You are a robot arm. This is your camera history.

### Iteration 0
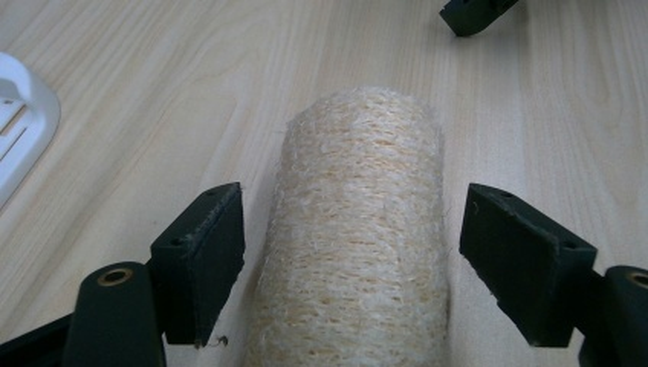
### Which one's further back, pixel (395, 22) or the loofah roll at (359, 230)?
pixel (395, 22)

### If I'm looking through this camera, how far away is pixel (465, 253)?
about 98 mm


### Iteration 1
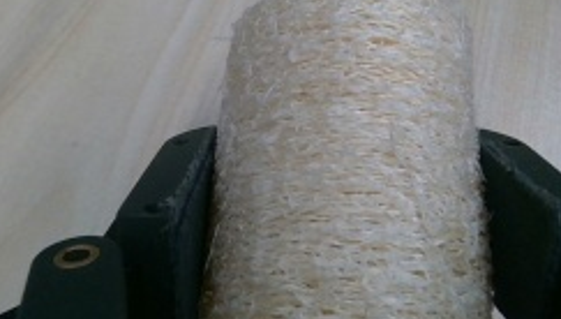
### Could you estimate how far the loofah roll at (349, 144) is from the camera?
about 63 mm

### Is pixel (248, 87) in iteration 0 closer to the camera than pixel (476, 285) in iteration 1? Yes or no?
no

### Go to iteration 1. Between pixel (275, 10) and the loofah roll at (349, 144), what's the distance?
about 26 mm

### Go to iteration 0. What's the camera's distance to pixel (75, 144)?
about 137 mm

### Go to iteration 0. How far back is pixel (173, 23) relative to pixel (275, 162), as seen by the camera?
about 38 mm

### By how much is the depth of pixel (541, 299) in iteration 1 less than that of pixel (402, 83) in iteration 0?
84 mm

